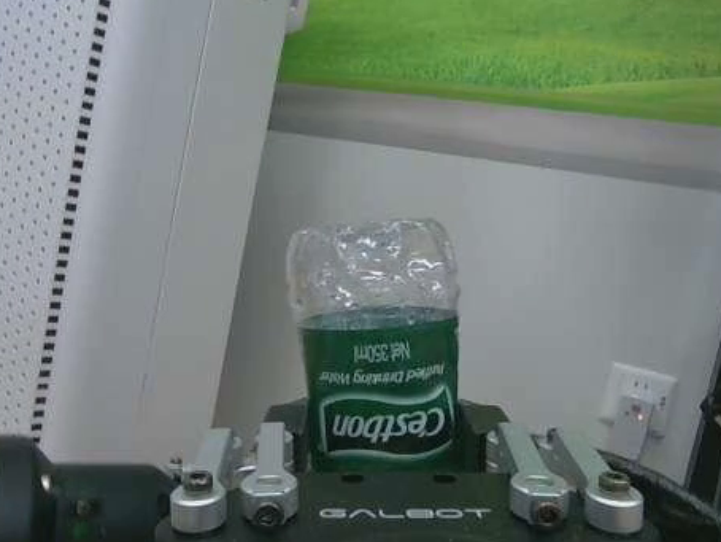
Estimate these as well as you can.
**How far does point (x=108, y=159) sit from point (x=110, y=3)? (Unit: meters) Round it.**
Around 0.14 m, point to point.

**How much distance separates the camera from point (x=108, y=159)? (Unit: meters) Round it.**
0.59 m.

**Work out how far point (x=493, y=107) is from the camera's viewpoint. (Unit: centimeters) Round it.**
Its depth is about 95 cm.

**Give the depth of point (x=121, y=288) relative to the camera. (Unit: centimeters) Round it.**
Somewhere near 64 cm.

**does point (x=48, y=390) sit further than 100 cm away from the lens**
no

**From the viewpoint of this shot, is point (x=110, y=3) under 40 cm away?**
no

